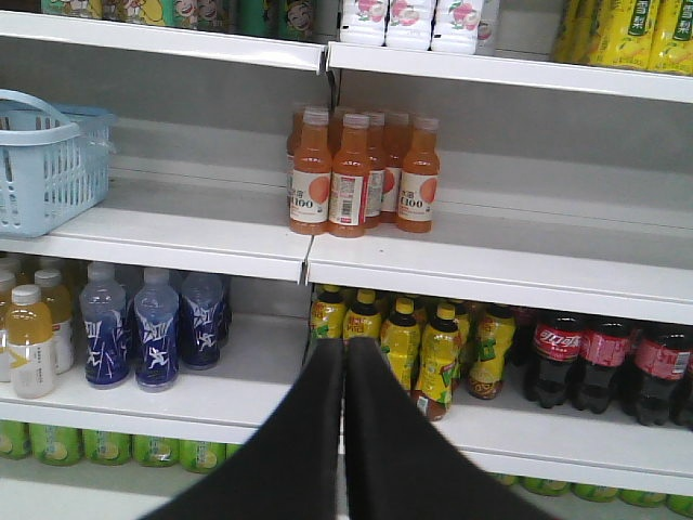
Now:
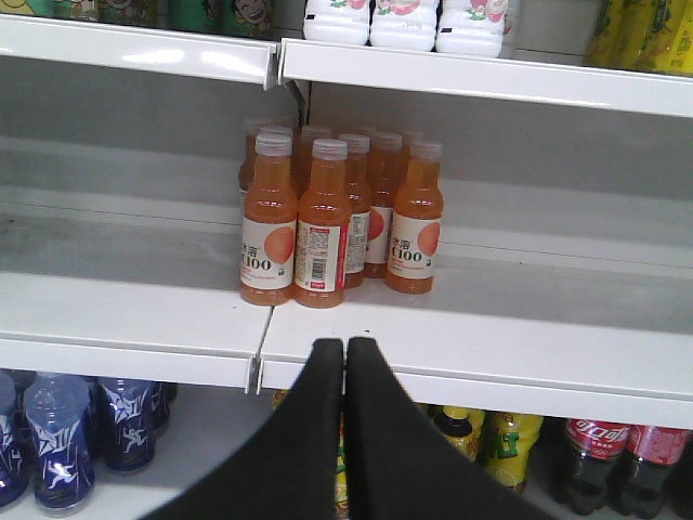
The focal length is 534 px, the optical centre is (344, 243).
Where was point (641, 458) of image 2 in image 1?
[592, 363]
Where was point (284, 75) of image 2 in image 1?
[330, 65]
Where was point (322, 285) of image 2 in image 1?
[349, 220]
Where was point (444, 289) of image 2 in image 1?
[438, 231]
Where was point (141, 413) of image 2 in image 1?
[212, 321]
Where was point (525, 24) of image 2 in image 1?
[505, 30]
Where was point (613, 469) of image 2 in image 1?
[570, 370]
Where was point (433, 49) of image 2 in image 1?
[429, 49]
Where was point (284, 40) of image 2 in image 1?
[330, 43]
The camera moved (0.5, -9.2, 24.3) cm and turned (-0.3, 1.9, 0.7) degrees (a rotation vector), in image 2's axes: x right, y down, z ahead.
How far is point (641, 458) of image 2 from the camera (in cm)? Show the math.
In image 1: (592, 363)
Lens distortion: small
Corrected for the turn = (592, 363) rotated by (0.3, -1.9, -0.7) degrees = (572, 355)
Disparity in y = 355 − 458 = -103 px
Pixels from centre = 355 − 243 = 112 px
Depth = (focal length × move down − pixels from centre × move ahead) ÷ disparity = (534 × (-9.2) − 112 × 24.3) ÷ (-103) = (-4912.8 − 2721.6) ÷ (-103) = -7634.4 ÷ (-103) = 74.1 cm
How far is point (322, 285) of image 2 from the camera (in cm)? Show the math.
In image 1: (349, 220)
Lens distortion: small
Corrected for the turn = (349, 220) rotated by (0.3, -1.9, -0.7) degrees = (331, 217)
Disparity in y = 217 − 285 = -68 px
Pixels from centre = 217 − 243 = -26 px
Depth = (focal length × move down − pixels from centre × move ahead) ÷ disparity = (534 × (-9.2) − (-26) × 24.3) ÷ (-68) = (-4912.8 − (-631.8)) ÷ (-68) = -4281 ÷ (-68) = 63.0 cm
